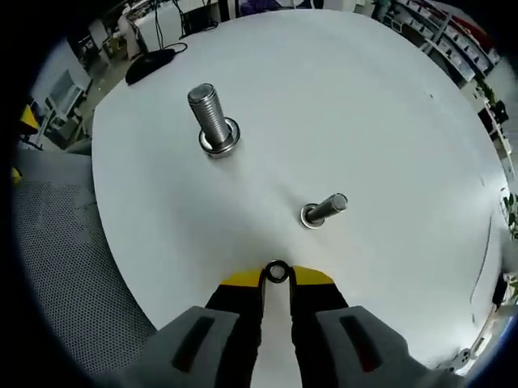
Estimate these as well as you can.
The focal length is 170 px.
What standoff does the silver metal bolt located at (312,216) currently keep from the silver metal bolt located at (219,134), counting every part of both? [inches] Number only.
2.9

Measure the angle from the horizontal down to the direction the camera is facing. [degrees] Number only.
75

